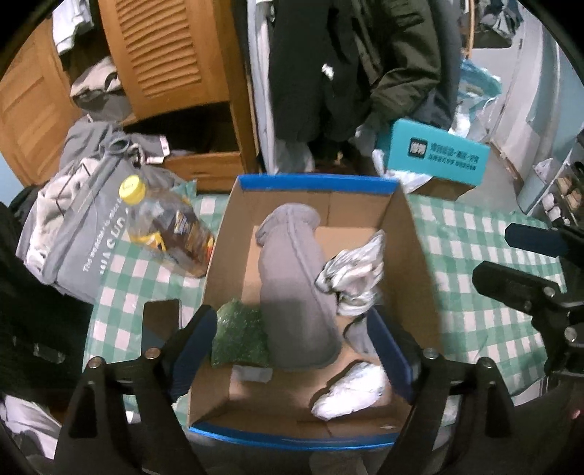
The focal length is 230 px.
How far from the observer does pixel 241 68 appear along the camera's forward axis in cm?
53.0

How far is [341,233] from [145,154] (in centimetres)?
82.7

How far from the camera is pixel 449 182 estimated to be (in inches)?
20.34

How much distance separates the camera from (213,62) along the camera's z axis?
0.43m

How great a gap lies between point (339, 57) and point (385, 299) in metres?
0.53

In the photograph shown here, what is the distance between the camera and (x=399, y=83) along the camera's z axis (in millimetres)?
375

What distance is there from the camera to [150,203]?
8.26 inches

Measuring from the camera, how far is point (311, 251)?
269 mm

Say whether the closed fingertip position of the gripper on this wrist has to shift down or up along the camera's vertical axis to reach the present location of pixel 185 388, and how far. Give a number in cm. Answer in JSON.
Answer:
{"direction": "down", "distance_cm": 2.2}

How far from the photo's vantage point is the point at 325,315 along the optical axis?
224 mm

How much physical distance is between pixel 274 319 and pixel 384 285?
0.17 meters

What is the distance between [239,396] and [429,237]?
0.39m

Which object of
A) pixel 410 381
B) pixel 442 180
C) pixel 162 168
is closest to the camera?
pixel 410 381

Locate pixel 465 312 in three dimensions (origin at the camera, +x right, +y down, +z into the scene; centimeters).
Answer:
(28.7, 10.9, 27.3)

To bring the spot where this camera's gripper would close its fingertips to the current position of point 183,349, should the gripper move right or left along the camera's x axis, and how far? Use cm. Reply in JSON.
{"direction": "left", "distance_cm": 4.2}

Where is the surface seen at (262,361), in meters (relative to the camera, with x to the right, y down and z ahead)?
(-0.035, 0.143, 0.252)

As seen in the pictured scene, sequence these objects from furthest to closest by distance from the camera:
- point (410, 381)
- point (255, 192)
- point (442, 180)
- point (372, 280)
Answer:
point (442, 180)
point (255, 192)
point (372, 280)
point (410, 381)

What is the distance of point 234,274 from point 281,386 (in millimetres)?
159

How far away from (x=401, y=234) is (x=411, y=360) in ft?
0.76

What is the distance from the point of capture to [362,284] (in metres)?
0.21

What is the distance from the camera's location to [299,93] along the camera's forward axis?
0.44 metres

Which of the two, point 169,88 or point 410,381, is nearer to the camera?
point 410,381

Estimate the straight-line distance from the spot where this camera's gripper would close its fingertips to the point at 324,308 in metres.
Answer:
0.11

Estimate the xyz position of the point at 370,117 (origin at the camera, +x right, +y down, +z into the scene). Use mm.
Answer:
(201, -327, 472)

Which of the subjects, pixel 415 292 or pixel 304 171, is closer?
pixel 415 292

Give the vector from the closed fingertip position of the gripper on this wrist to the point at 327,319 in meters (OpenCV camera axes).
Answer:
(0.038, 0.041, 0.091)

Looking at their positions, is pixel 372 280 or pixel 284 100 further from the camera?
pixel 284 100
